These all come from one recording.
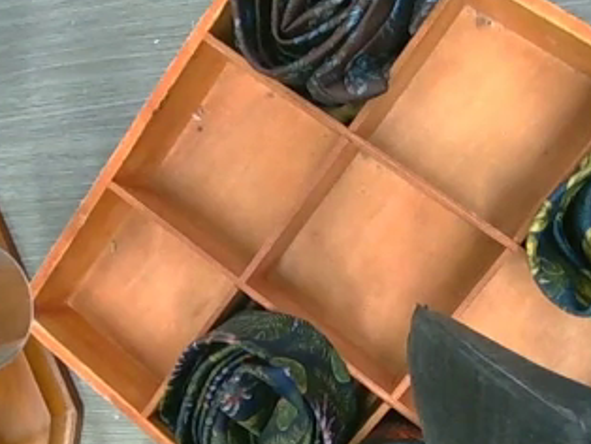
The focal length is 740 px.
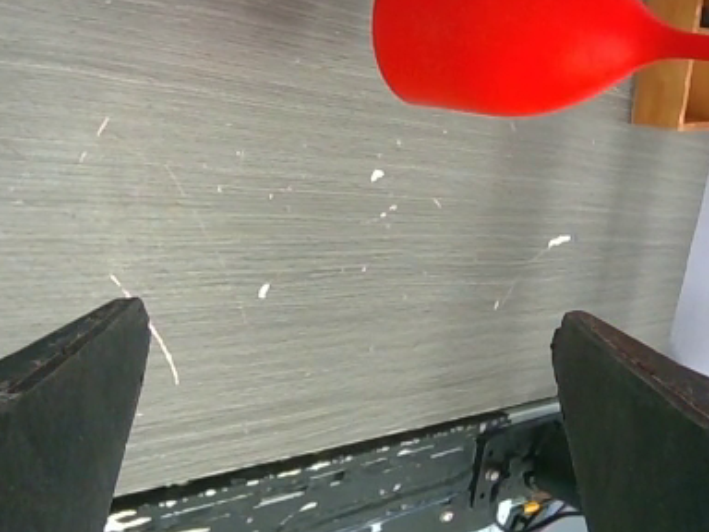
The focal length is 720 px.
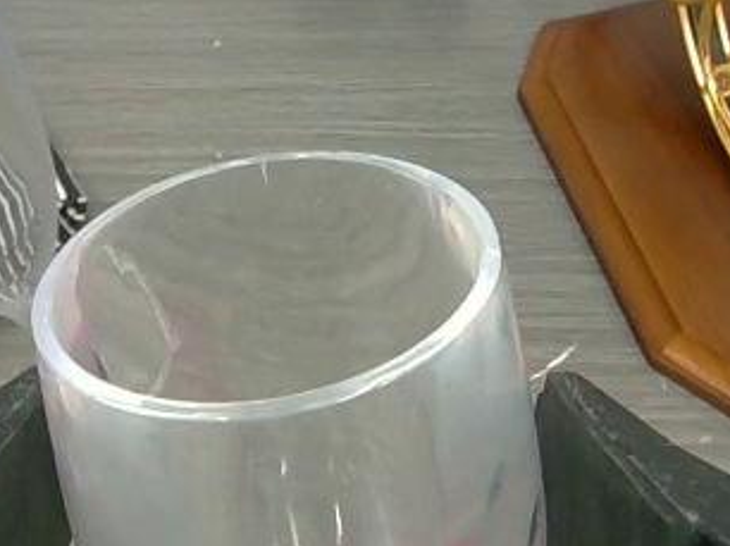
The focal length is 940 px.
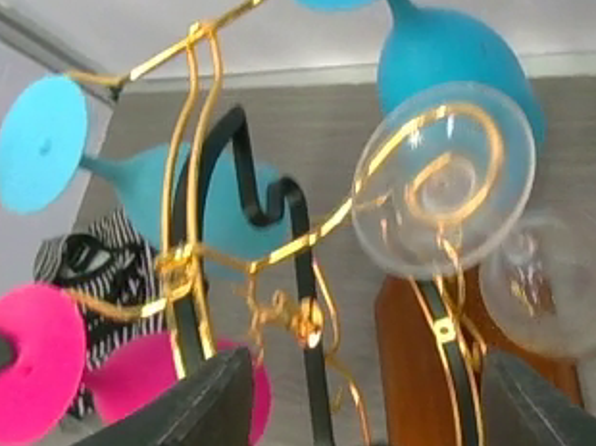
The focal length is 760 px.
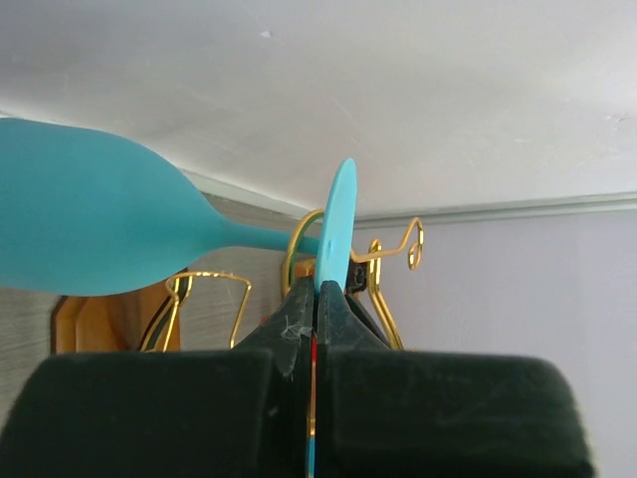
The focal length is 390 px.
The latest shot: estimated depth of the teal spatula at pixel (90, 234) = 14 cm
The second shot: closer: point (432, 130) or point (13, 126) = point (13, 126)
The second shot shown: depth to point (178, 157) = 37 cm
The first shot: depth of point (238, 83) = 39 cm
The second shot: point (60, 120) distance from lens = 33 cm
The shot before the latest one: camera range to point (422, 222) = 26 cm
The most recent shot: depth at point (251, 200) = 60 cm
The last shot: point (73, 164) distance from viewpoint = 15 cm
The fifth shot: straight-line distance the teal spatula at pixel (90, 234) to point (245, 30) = 15 cm
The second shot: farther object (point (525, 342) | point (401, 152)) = point (525, 342)
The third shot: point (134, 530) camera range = 11 cm
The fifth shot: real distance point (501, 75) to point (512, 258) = 63 cm
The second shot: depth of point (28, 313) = 34 cm
